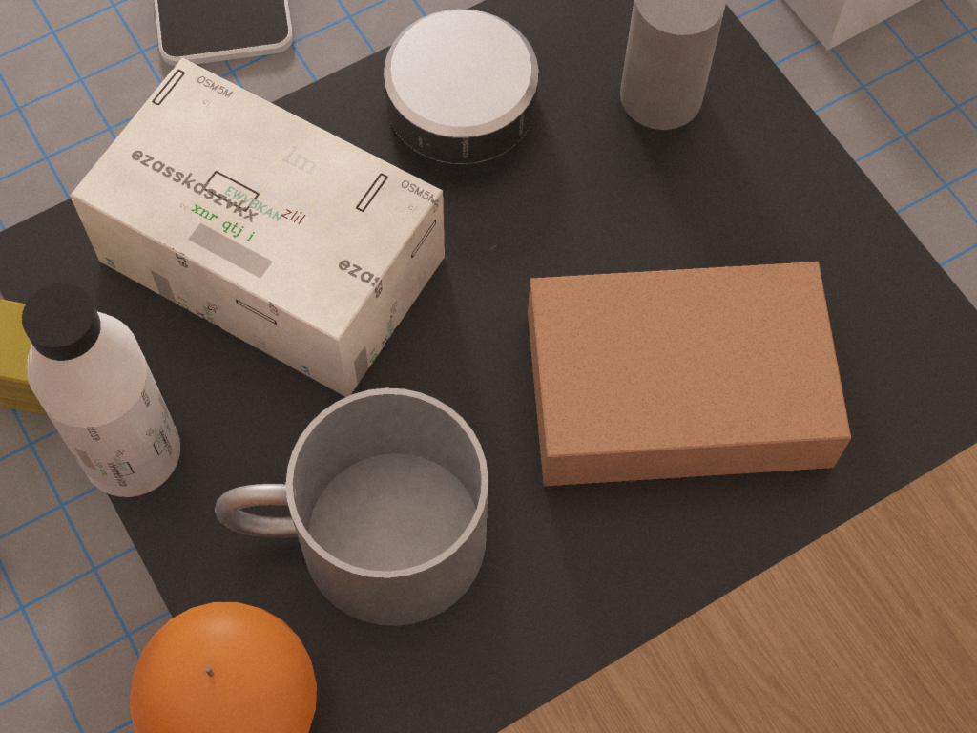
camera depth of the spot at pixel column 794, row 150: 33.8 inches
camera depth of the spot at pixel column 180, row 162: 30.3 inches
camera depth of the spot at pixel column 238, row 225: 29.7 inches
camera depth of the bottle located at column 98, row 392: 26.3 inches
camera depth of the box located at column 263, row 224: 29.7 inches
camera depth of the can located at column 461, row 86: 32.8 inches
